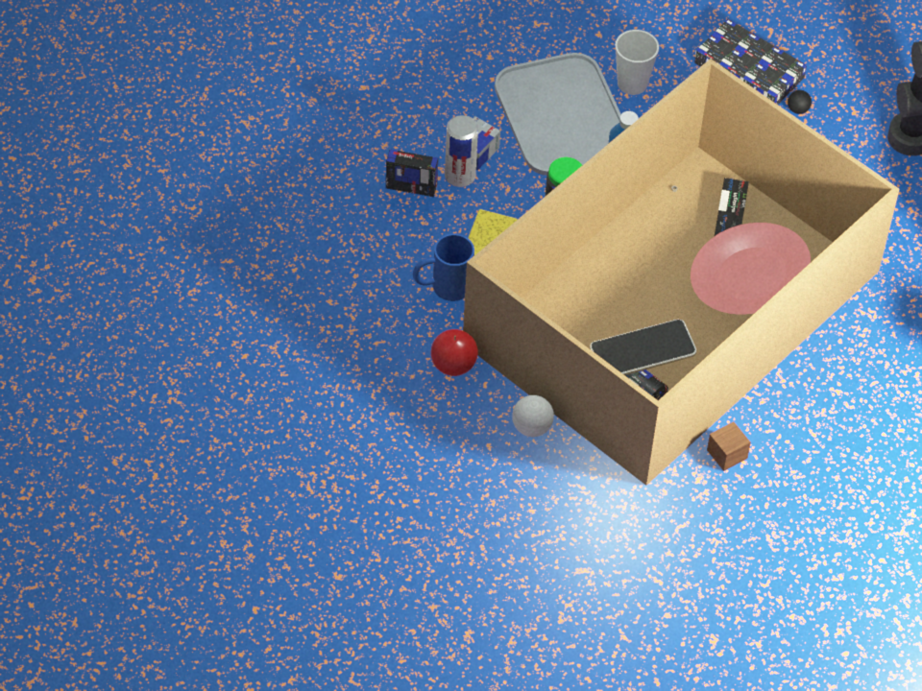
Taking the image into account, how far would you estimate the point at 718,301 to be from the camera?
4774mm

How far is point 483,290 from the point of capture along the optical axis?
461.8 cm

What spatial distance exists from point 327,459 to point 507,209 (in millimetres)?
593

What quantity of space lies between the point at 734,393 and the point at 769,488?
0.170 m

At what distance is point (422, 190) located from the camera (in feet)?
16.235

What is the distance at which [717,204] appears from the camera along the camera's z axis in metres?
4.965

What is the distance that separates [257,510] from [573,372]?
54.1 cm

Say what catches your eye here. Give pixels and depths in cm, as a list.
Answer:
- block [728,446]: 461.9 cm
- cup [635,60]: 511.4 cm

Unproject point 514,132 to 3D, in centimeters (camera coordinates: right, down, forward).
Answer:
(9.2, -36.8, 503.8)

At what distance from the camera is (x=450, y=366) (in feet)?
15.398

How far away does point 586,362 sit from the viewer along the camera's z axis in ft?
14.842

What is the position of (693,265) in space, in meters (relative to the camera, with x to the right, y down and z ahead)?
(0.387, -0.133, 4.833)

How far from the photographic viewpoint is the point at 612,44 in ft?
16.979

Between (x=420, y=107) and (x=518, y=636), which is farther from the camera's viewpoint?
(x=420, y=107)

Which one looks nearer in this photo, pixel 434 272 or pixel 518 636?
pixel 518 636

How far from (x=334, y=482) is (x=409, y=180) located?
0.602 metres

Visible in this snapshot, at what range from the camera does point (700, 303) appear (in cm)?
484.0

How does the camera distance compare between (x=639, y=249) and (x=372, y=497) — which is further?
(x=639, y=249)
